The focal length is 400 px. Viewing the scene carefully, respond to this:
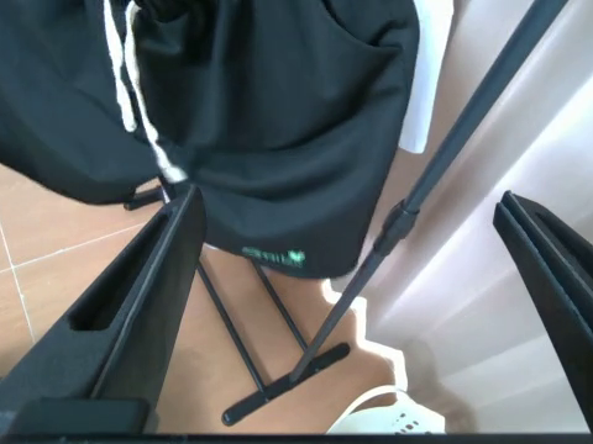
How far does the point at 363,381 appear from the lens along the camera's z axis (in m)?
1.15

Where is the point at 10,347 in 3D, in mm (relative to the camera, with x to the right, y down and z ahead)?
(-720, 317, 1037)

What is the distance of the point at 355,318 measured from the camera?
125.3 cm

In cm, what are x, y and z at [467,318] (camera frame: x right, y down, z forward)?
(38.0, 21.5, 85.6)

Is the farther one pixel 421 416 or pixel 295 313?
pixel 295 313

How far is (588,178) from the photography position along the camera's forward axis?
0.51 m

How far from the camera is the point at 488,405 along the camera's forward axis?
36.05 inches

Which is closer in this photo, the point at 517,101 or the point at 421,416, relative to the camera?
the point at 517,101

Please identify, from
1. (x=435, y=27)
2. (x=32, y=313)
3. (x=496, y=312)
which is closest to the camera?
(x=435, y=27)

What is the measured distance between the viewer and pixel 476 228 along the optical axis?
0.67 metres

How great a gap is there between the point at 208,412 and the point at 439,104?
35.62 inches

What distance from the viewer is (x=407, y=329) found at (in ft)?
3.44

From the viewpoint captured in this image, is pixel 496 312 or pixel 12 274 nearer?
pixel 496 312

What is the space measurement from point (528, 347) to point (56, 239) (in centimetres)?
127.2

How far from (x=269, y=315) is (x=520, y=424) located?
27.98 inches

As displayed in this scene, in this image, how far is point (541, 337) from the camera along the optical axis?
0.66 meters

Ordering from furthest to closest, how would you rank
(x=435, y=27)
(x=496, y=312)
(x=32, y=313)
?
(x=32, y=313), (x=496, y=312), (x=435, y=27)

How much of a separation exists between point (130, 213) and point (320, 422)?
0.88m

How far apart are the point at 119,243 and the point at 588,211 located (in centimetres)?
121.3

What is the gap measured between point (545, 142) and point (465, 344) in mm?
522

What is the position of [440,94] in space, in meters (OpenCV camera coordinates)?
(0.243, -0.216, 0.653)

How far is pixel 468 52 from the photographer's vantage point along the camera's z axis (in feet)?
1.88

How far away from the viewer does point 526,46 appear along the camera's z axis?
35.8cm
